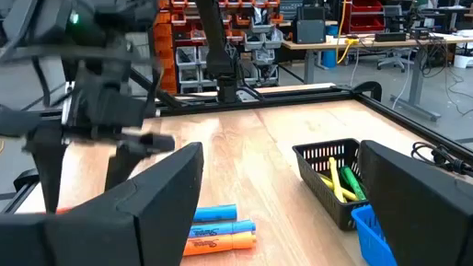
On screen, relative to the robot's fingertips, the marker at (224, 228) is lower.
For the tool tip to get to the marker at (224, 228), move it 41 mm left, 213 mm down and 185 mm forward.
